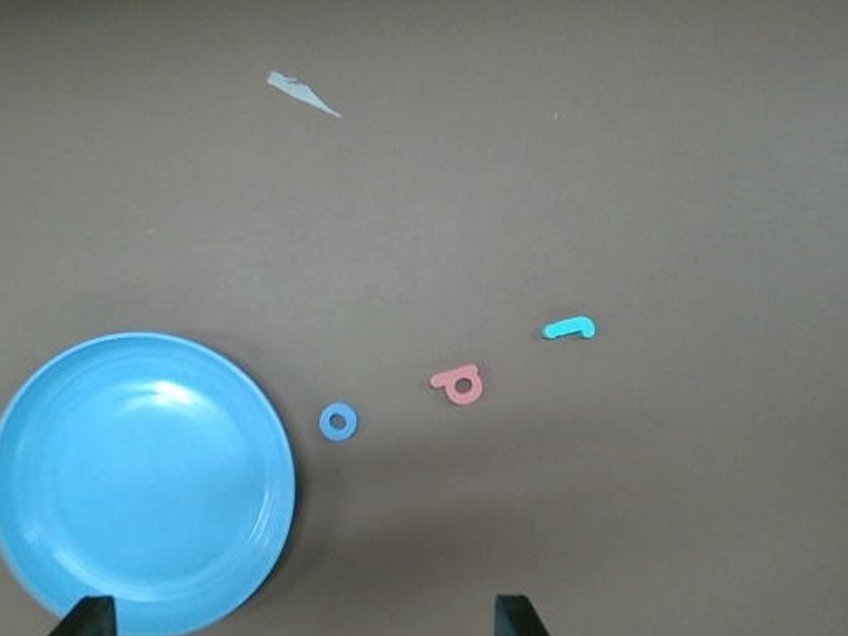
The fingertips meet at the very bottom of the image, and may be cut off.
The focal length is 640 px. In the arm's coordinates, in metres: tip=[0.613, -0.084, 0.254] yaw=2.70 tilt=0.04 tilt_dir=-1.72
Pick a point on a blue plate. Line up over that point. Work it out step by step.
Blue plate: pixel (141, 467)
Spot straight below the gripper: (337, 440)
Error right in the image ≈ -0.132 m
Error up in the image ≈ -0.016 m
Image right, in the arm's axes = (cos(yaw), sin(yaw)) = (cos(2.70), sin(2.70)) = (-0.904, 0.427)
Image up, in the arm's axes = (-sin(yaw), cos(yaw)) = (-0.427, -0.904)
Move = error right × image right + error up × image up = -0.132 × (-0.904, 0.427) + (-0.016) × (-0.427, -0.904) = (0.126, -0.042) m
New position = tip + move = (0.613, -0.084) + (0.126, -0.042) = (0.739, -0.126) m
Distance to move = √(0.126² + (-0.042)²) = 0.133 m
Lined up before moving (within 0.02 m)? 0.133 ≥ 0.02, so no
